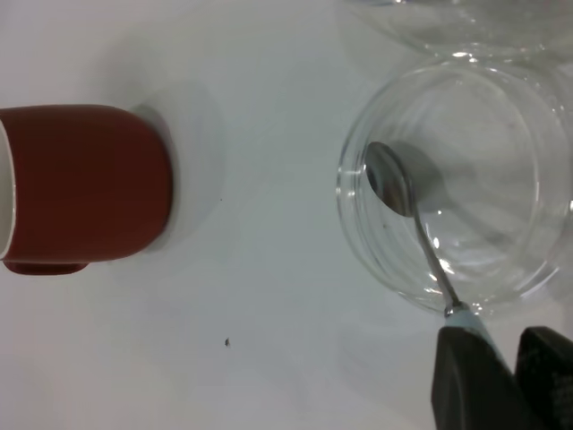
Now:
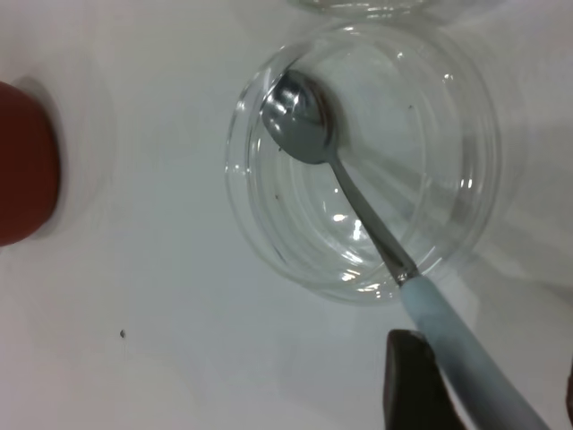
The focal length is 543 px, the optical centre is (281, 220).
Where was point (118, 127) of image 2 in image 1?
[228, 151]
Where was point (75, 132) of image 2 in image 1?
[187, 155]
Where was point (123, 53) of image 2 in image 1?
[234, 84]
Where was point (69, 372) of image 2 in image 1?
[175, 374]
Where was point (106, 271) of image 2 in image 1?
[212, 282]
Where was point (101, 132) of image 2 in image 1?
[211, 155]
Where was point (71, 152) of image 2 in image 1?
[182, 173]
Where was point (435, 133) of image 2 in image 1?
[544, 159]
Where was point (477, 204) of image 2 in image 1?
out of view
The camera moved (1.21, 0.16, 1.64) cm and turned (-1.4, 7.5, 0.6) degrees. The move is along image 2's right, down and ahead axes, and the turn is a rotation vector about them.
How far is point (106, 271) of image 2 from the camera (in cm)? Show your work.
In image 1: (212, 282)
Lens distortion: small
With the camera's turn undone = (212, 282) rotated by (1.4, -7.5, -0.6) degrees = (139, 271)
Parallax in x = 139 - 106 = 33 px
Pixels from centre = 139 - 281 = -142 px
Depth = (focal length * move right - pixels from centre * move ahead) / parallax = (543 * 1.21 - (-142) * 1.64) / 33 = (657.03 - (-232.88)) / 33 = 889.91 / 33 = 27.0 cm
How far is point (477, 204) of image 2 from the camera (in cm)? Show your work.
In image 1: out of view, so can't triangulate
Depth ≈ 15.3 cm
